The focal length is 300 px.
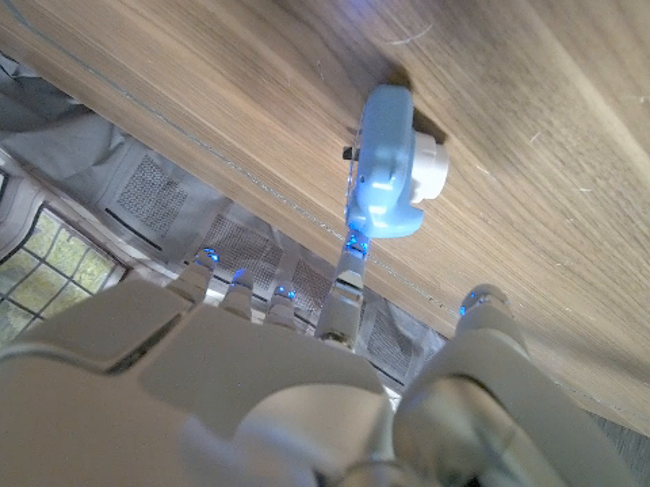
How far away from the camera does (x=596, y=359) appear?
14.90 inches

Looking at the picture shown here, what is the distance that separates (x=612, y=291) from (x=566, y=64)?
0.621 feet

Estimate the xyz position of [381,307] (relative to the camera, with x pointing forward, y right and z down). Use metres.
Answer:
(0.790, 0.146, 0.157)

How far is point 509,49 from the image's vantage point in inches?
4.46

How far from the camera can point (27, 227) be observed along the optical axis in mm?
499

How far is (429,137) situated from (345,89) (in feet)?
0.173

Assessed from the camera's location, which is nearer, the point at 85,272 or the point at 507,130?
the point at 507,130

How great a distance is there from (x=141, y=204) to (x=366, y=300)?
1.790 ft

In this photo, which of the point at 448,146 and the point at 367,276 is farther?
the point at 367,276

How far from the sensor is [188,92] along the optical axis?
0.904 ft

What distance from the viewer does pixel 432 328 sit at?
850mm

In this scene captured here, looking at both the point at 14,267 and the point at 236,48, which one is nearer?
the point at 236,48

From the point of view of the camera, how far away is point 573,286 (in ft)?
0.801

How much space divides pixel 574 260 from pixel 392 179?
0.541ft

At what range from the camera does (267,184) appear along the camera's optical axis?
0.410 meters

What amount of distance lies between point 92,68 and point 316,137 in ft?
1.015

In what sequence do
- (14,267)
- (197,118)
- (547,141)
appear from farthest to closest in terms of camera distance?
1. (14,267)
2. (197,118)
3. (547,141)

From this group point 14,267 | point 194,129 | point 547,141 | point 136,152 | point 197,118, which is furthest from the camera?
point 136,152

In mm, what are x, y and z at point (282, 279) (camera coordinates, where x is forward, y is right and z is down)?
(663, -96, 75)

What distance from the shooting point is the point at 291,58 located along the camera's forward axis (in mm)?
171

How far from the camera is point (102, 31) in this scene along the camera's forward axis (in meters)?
0.255

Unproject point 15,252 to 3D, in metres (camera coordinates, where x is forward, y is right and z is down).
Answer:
(0.492, -0.531, 0.014)

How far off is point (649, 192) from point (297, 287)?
58.4 centimetres
